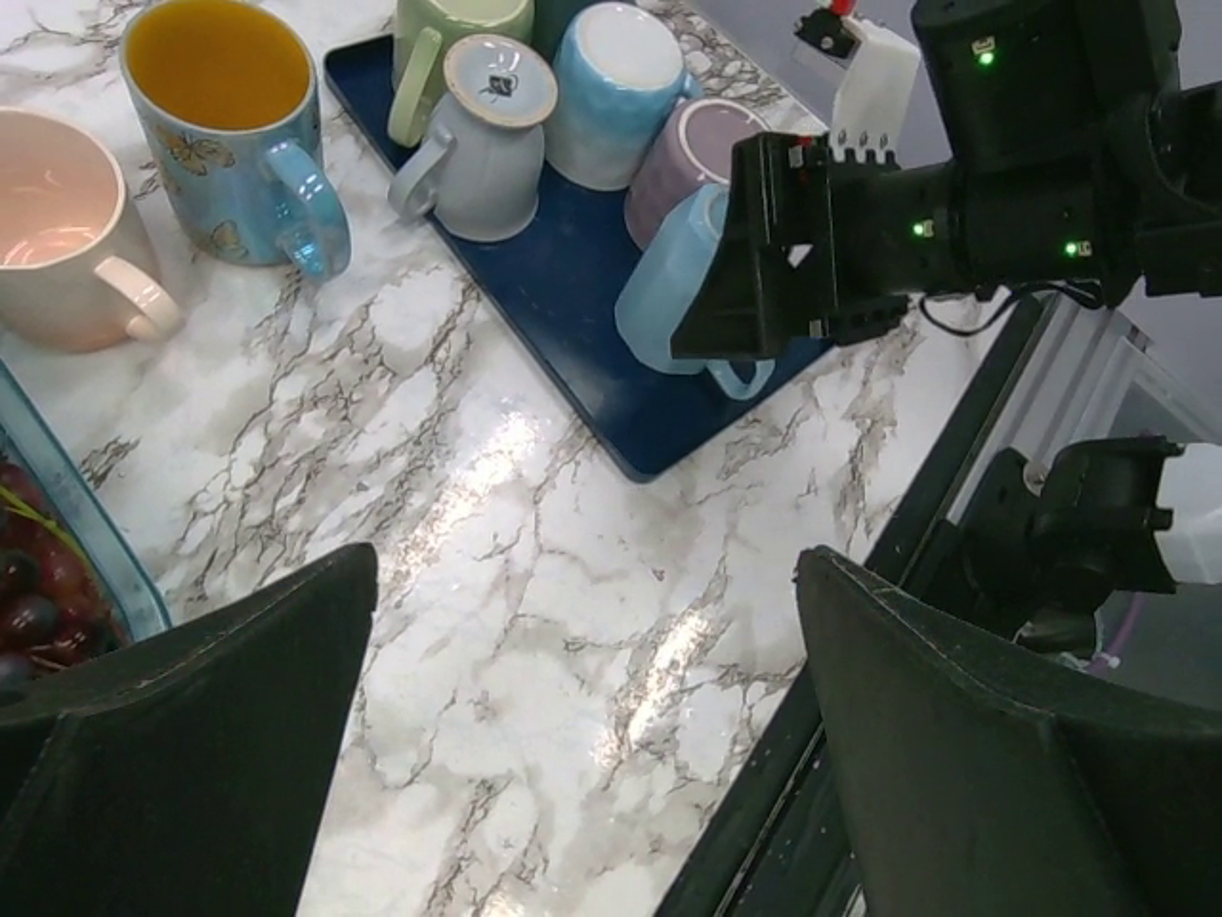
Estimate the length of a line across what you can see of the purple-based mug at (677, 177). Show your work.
Physical size ≈ 11.0 cm
Endpoints: (632, 238), (734, 102)
Size in the image = √((734 − 632)² + (238 − 102)²) = 170 px
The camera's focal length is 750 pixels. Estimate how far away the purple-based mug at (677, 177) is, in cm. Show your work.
Depth = focal length × physical size ÷ size in the image = 750 × 11.0 ÷ 170 = 48.5 cm
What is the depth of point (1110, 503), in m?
0.411
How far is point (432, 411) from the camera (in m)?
0.454
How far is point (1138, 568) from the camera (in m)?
0.410
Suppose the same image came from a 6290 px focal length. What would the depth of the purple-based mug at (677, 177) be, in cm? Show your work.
Depth = focal length × physical size ÷ size in the image = 6290 × 11.0 ÷ 170 = 407.0 cm
